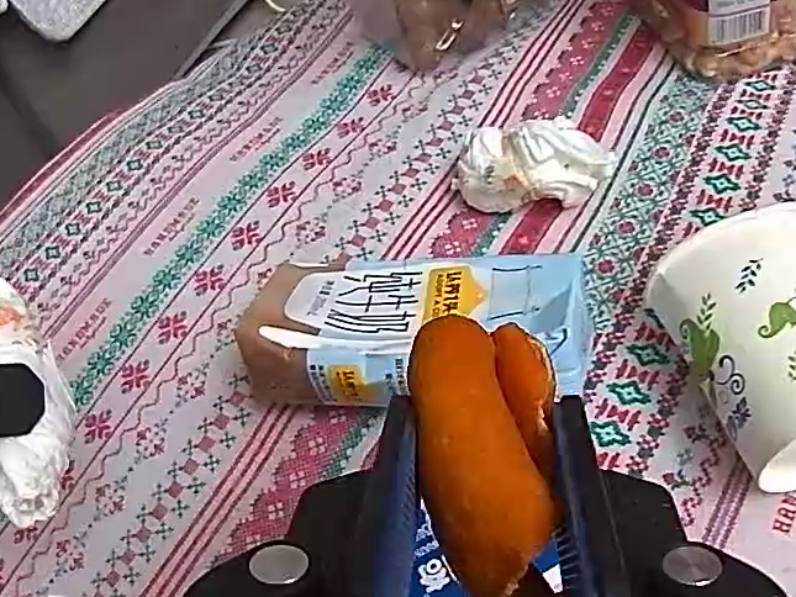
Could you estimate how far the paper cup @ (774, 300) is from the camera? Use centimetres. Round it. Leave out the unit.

22

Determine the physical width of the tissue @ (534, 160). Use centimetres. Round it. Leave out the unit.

3

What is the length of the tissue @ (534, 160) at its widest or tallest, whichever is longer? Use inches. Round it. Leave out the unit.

3

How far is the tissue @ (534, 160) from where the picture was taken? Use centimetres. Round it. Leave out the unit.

31

